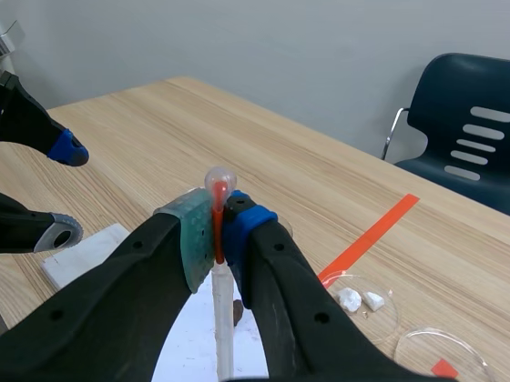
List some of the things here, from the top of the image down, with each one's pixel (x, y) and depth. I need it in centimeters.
- orange tape strip: [350, 256], 46.1 cm
- white chunk: [349, 297], 39.1 cm
- white chunk: [373, 301], 39.7 cm
- small brown object: [238, 306], 37.0 cm
- clear petri dish: [380, 326], 38.0 cm
- orange square piece: [443, 368], 34.5 cm

